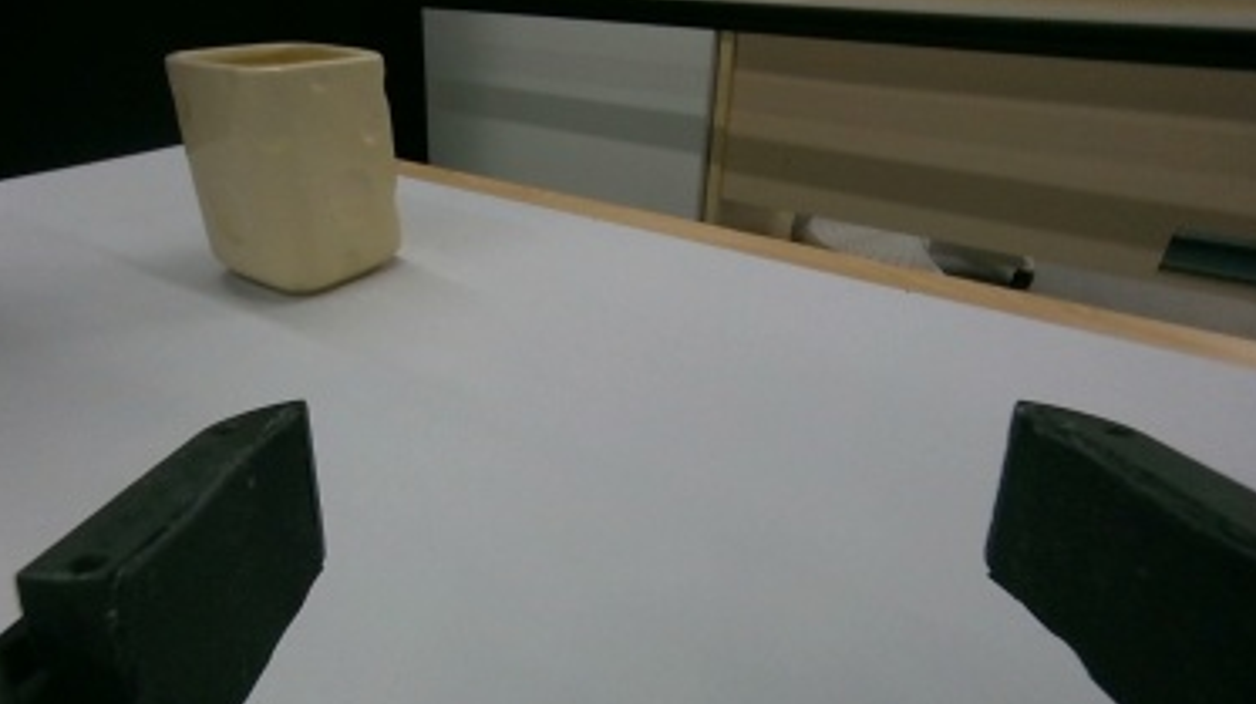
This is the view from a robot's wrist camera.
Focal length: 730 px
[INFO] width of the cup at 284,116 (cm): 10
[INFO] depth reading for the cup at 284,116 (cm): 32
